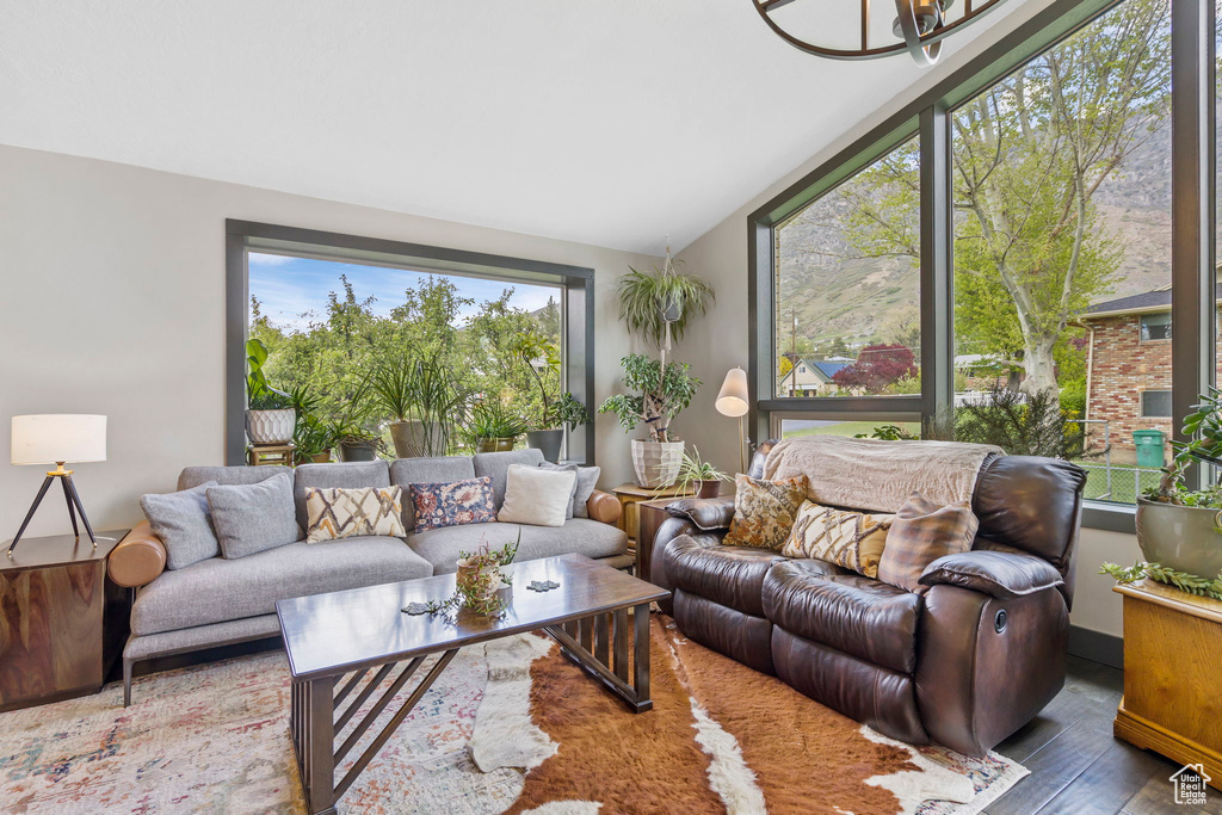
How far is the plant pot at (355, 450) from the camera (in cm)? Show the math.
Edge pixels: (340, 451), (375, 452)
Physical size ≈ 22.5 cm
Size in the image = sqrt((375 - 340)^2 + (452 - 451)^2) = 35 px
Focal length ≈ 610 px
Depth = focal length * physical size / size in the image = 610 * 22.5 / 35 = 392.1 cm
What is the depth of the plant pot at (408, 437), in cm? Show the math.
Edge pixels: (406, 420), (406, 457)
Physical size ≈ 25.0 cm
Size in the image = 457 - 420 = 37 px
Depth = focal length * physical size / size in the image = 610 * 25.0 / 37 = 412.2 cm
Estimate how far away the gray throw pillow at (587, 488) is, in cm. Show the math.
Edge pixels: (589, 466), (582, 517)
Physical size ≈ 34.6 cm
Size in the image = sqrt((589 - 582)^2 + (517 - 466)^2) = 51 px
Depth = focal length * physical size / size in the image = 610 * 34.6 / 51 = 413.8 cm
